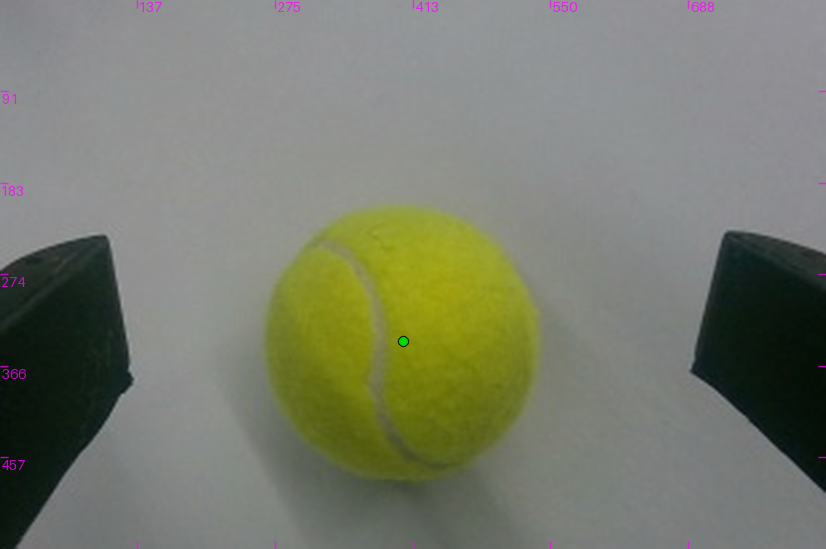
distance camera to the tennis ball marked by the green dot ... 11.5cm.
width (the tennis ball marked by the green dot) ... 6.1cm.
